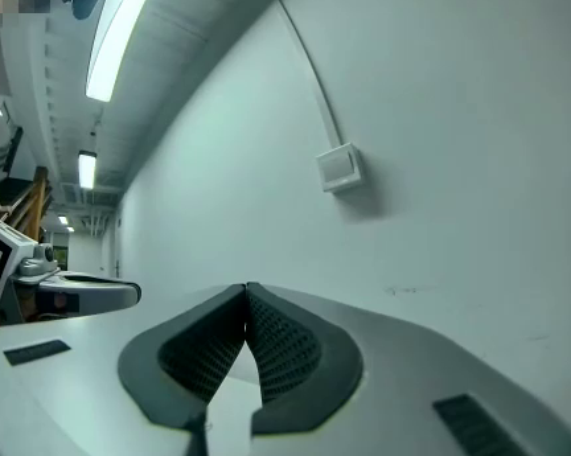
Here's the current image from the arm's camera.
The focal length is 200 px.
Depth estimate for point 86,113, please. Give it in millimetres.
approx. 1124 millimetres

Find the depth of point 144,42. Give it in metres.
approx. 0.763 metres

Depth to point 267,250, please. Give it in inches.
approx. 23.5 inches

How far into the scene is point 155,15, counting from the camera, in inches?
approx. 24.0 inches

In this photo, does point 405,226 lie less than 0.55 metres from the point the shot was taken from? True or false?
true

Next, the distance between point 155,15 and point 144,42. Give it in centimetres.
approx. 23.6 centimetres

